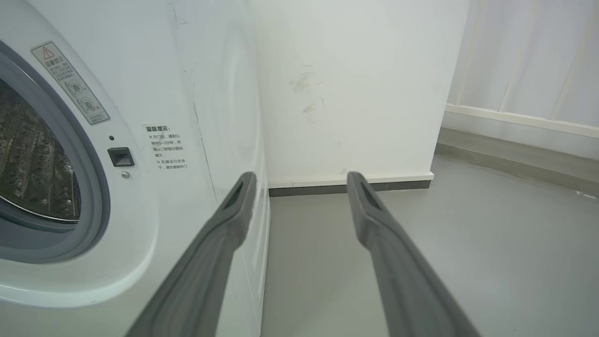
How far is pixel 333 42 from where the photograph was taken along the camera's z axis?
29.27 inches

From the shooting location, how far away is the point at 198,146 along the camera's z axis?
235mm

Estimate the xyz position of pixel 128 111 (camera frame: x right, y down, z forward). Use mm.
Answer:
(-159, -52, 214)

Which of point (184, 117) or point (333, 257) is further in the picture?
point (333, 257)

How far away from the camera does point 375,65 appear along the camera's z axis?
780 mm

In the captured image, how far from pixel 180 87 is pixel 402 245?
0.216m

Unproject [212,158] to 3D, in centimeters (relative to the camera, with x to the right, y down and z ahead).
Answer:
(-9.8, -0.9, 26.5)

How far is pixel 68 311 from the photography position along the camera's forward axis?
1.190 ft

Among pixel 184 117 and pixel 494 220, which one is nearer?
pixel 184 117

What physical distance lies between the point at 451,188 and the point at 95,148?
3.851 feet

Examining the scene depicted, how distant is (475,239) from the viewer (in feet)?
2.469

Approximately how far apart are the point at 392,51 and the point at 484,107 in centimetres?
91.7

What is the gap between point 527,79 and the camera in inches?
44.37

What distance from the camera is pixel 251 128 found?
1.796 feet

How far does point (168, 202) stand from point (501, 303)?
792mm

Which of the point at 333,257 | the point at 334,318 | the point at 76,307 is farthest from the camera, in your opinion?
the point at 333,257

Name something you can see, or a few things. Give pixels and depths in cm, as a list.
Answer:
- white wall [351,93]: 82.0 cm

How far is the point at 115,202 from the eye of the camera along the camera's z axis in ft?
0.942
